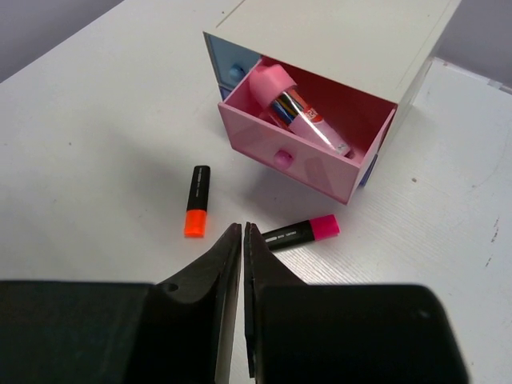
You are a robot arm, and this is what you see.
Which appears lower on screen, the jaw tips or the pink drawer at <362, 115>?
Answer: The jaw tips are lower in the camera image.
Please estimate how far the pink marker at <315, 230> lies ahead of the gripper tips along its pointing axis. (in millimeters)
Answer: Close to 129 mm.
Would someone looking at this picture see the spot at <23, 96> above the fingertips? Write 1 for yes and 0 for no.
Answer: 1.
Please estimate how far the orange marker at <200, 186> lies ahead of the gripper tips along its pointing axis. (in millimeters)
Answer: Close to 202 mm.
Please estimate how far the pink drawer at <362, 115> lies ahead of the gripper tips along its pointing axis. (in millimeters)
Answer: Close to 184 mm.
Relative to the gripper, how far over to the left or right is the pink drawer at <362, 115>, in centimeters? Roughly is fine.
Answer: That's 11 cm to the right.
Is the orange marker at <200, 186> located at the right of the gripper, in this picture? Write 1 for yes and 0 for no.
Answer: 0
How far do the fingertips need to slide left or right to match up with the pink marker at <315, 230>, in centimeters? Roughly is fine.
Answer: Just about 8 cm to the right.
